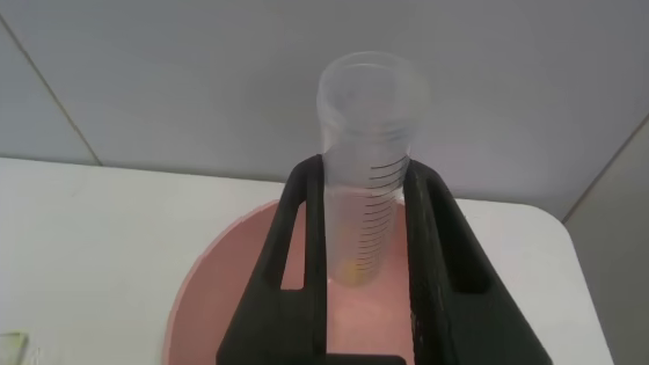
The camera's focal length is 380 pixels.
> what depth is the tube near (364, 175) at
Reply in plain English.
Approximately 11.7 centimetres.
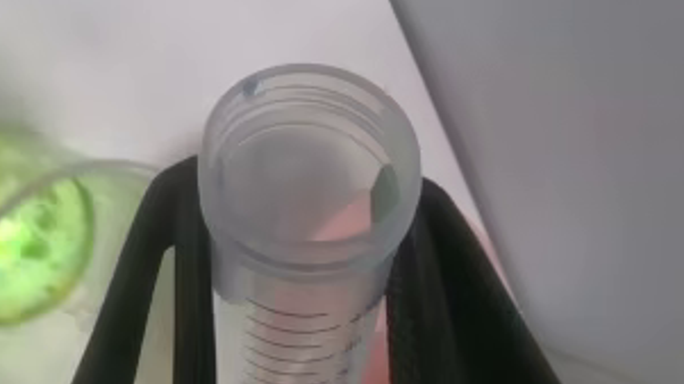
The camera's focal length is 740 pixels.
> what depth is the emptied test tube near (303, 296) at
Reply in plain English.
Approximately 10.9 centimetres.
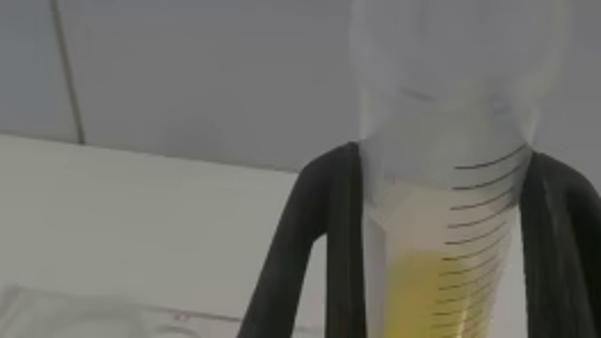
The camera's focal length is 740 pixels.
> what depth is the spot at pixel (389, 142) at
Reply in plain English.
Approximately 11.6 centimetres.
